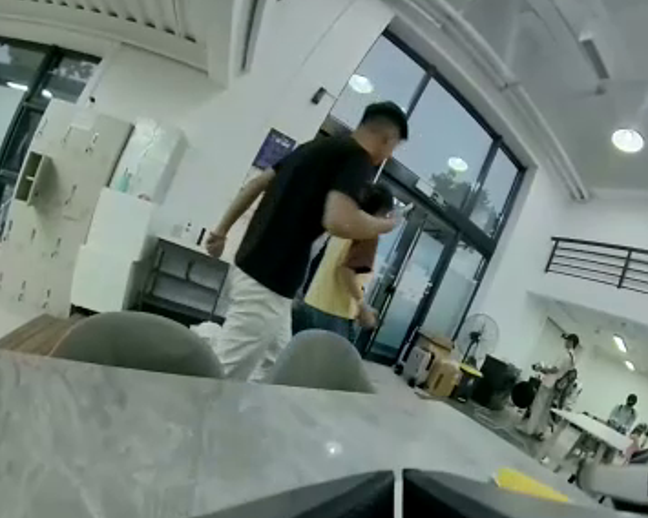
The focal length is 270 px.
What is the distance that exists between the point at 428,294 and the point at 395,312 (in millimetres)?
657

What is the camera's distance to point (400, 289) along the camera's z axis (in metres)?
4.021

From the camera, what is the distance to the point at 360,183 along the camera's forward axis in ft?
2.950

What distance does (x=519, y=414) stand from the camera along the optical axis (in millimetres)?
3800

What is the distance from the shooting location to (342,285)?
1468 millimetres

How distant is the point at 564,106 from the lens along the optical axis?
3.380 metres

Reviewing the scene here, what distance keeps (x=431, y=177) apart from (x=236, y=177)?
107.73 inches

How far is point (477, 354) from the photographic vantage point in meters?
3.950

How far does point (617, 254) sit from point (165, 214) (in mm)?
6655

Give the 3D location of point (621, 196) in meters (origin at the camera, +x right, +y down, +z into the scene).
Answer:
(5.624, -1.760, 3.664)

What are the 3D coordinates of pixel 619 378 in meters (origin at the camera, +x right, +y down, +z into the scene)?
(6.627, 2.286, 3.559)

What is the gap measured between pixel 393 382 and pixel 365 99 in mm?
3813

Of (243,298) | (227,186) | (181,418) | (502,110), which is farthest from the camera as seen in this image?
(502,110)

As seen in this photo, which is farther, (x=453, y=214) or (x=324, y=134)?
(x=453, y=214)

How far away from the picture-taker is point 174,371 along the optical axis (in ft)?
1.425

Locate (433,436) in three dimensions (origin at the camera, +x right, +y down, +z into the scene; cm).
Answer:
(22.3, 37.4, 46.8)

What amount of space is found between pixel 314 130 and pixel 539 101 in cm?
372.7

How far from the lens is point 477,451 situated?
44.2 cm

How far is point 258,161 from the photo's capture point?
3.011 metres

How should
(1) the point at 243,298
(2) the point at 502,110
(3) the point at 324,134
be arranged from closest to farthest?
(1) the point at 243,298 → (3) the point at 324,134 → (2) the point at 502,110

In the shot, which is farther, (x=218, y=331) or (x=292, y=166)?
(x=218, y=331)

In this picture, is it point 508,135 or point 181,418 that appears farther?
point 508,135

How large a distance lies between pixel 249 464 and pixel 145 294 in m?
2.877
